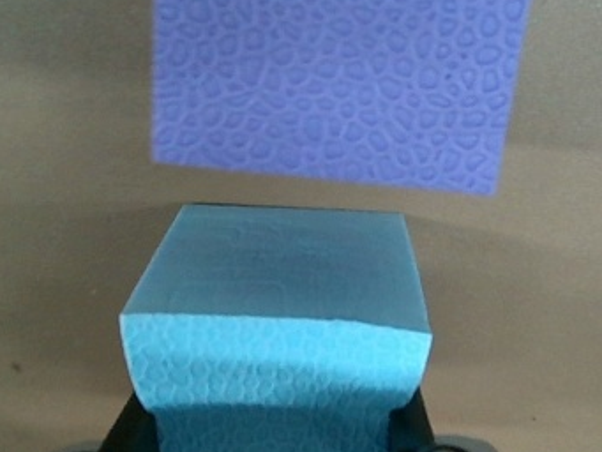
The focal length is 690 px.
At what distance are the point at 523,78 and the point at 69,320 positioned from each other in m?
0.15

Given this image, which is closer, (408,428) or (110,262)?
(408,428)

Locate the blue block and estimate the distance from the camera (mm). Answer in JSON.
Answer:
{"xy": [274, 412], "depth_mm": 143}

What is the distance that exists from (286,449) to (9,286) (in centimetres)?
10.5

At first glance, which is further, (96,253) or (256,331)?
(96,253)

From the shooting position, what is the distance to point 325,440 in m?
0.14

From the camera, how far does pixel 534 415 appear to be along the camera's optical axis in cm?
20.8

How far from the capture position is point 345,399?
0.461 ft

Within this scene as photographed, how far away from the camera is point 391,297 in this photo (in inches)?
5.67

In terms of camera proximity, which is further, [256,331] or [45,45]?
[45,45]

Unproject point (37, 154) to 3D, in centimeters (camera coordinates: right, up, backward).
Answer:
(-7.2, 2.0, -18.8)

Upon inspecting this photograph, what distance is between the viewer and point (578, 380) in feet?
0.66

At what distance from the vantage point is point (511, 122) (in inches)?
6.80

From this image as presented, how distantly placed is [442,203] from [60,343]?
0.398 feet

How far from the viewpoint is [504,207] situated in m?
0.18

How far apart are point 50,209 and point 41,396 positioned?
65 mm

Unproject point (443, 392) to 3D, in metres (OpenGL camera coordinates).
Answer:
(0.043, -0.050, -0.208)

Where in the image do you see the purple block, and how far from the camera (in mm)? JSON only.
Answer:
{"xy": [346, 15], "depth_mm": 165}

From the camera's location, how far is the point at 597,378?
0.659ft
